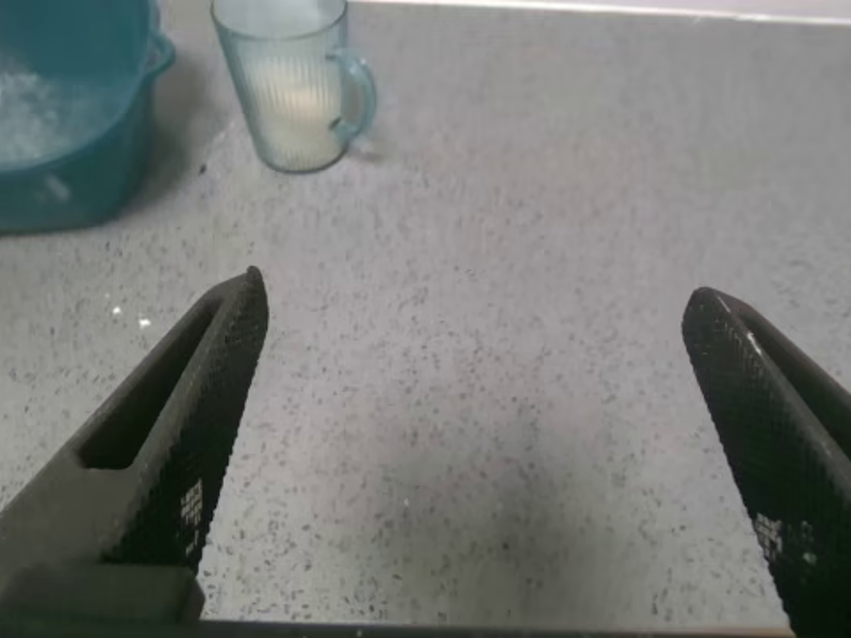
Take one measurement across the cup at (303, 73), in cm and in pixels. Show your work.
Physical size ≈ 8.5 cm
Endpoints: (237, 95), (358, 55)
Size in pixels = √((358 − 237)² + (95 − 55)²) = 127 px
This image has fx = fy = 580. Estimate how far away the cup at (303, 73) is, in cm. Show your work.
Distance = focal length × physical size / size in pixels = 580 × 8.5 / 127 = 38.8 cm
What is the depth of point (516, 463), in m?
0.31
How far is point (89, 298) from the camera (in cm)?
35.7
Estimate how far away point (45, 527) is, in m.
0.07
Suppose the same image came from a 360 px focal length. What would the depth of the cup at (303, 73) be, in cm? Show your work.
Distance = focal length × physical size / size in pixels = 360 × 8.5 / 127 = 24.1 cm
